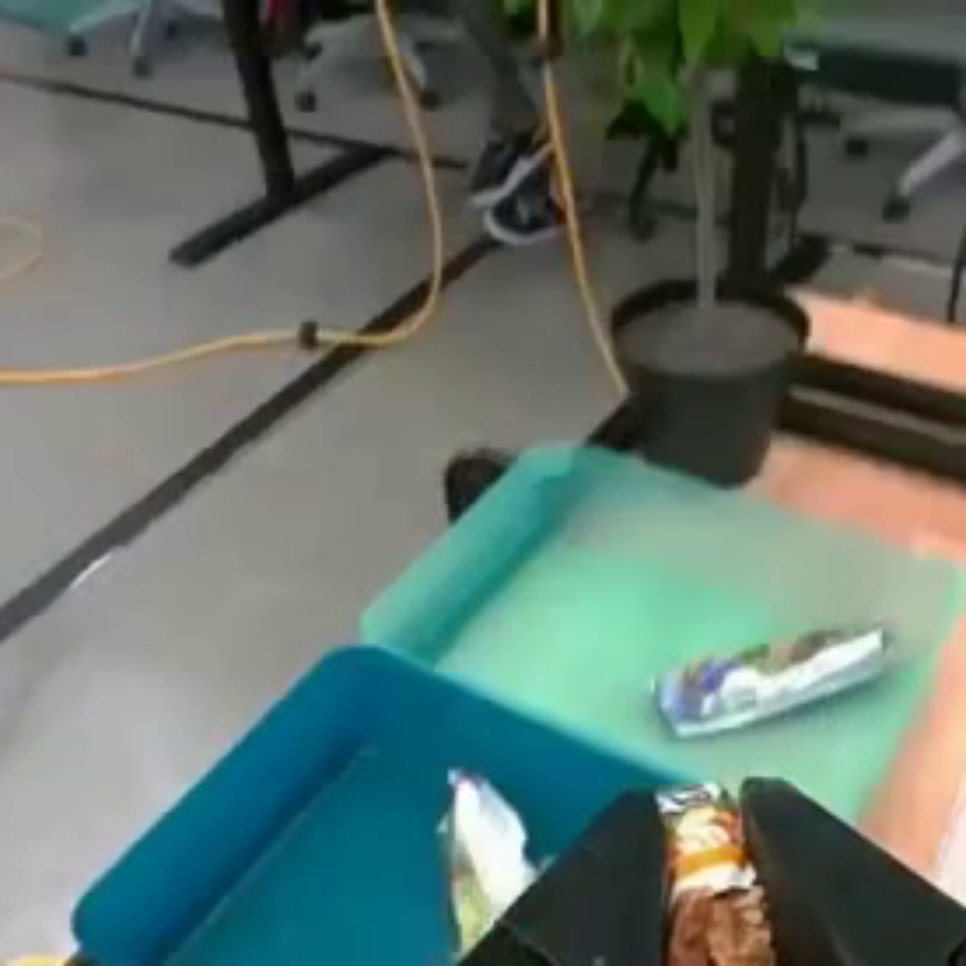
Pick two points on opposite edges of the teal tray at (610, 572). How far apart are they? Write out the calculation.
Actual span: about 26.6 cm
Edge pixels: (434, 545), (917, 701)
Span in pixels = sqrt((917 - 434)^2 + (701 - 545)^2) = 508 px
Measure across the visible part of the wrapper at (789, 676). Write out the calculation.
Actual span: about 12.0 cm
Edge pixels: (658, 709), (885, 652)
Span in pixels = sqrt((885 - 658)^2 + (709 - 652)^2) = 234 px
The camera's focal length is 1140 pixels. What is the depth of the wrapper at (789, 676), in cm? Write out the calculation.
Distance = focal length * actual span / span in pixels = 1140 * 12.0 / 234 = 58.5 cm
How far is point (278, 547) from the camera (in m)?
2.08
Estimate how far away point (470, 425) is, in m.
2.33
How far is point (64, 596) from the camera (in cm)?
201.1
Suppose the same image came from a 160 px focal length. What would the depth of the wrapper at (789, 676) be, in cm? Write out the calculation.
Distance = focal length * actual span / span in pixels = 160 * 12.0 / 234 = 8.2 cm
